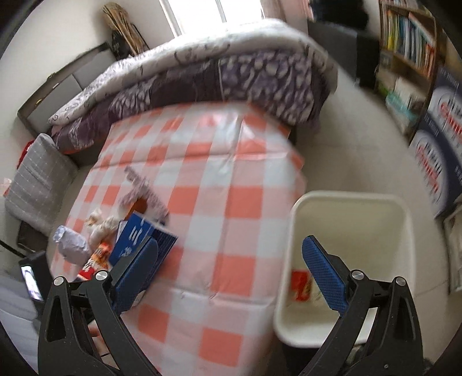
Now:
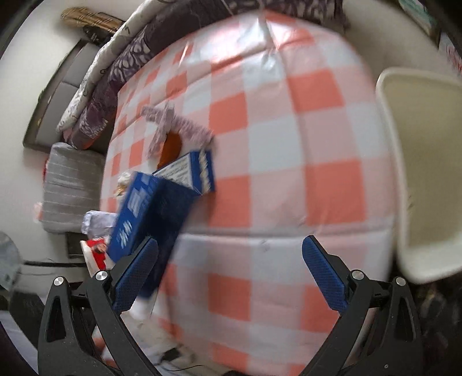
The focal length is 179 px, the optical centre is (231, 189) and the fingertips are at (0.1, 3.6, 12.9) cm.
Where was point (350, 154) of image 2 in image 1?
[250, 252]
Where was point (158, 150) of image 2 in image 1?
[128, 205]
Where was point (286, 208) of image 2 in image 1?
[200, 275]
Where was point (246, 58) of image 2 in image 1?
[211, 157]
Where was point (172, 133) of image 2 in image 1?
[142, 199]
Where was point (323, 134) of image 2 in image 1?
[237, 236]
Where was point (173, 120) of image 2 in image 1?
[145, 190]
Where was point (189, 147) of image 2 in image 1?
[150, 214]
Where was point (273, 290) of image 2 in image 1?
[183, 324]
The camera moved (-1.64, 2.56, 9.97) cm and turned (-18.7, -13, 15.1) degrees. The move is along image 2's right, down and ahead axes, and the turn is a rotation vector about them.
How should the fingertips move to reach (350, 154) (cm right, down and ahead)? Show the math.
In image 1: (250, 252)
Lens distortion: too large to triangulate
Estimated depth ≈ 13.4 cm
Right of the camera ≈ 10.8 cm
Down from the camera ≈ -3.2 cm
From the fingertips = (right, down, depth) - fingertips = (10.8, -3.2, 13.4) - (0.1, 3.6, 12.9) = (10.7, -6.8, 0.5) cm
If I closed now, would that point be between the fingertips? no
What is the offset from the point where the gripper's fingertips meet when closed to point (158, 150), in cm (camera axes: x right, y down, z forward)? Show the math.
In image 1: (128, 205)
Lens distortion: too large to triangulate
Estimated depth ≈ 25.9 cm
Right of the camera ≈ -11.4 cm
Down from the camera ≈ -6.1 cm
From the fingertips = (right, down, depth) - fingertips = (-11.4, -6.1, 25.9) - (0.1, 3.6, 12.9) = (-11.5, -9.7, 13.0) cm
If I closed now, would that point be between the fingertips? no
